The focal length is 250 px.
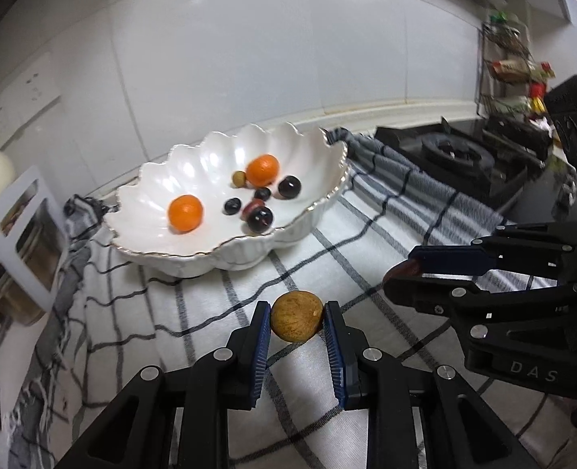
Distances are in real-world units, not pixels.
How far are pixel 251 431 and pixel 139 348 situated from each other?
0.126 meters

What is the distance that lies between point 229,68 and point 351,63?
24.5 cm

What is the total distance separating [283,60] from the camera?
353 mm

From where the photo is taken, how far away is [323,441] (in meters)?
0.114

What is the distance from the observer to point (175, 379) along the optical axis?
0.066 metres

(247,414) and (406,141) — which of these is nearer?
(247,414)

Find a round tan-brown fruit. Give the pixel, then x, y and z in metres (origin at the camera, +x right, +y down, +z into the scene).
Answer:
[296,321], at (0.004, 0.039, 0.107)

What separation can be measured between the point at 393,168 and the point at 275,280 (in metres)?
0.201

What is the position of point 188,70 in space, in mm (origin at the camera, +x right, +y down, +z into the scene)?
(-157, -256, 300)

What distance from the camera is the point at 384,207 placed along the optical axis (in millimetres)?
266

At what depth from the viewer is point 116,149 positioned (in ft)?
1.029

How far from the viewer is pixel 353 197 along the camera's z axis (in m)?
0.299

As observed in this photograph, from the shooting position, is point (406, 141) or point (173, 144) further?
point (173, 144)

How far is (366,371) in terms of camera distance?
0.070 metres

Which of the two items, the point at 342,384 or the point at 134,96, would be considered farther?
the point at 134,96

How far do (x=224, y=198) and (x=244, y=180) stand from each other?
37 millimetres

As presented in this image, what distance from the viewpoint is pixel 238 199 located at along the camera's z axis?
0.293m

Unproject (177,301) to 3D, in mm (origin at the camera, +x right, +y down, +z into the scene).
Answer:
(-107, 63, 213)
